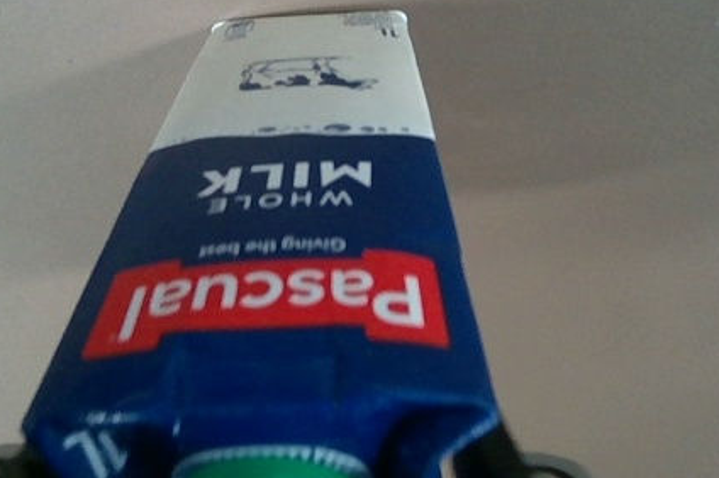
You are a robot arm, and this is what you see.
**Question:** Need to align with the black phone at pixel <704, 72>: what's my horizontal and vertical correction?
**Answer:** This image doesn't seem to have a black phone in it.

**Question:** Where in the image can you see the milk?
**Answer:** <289, 270>

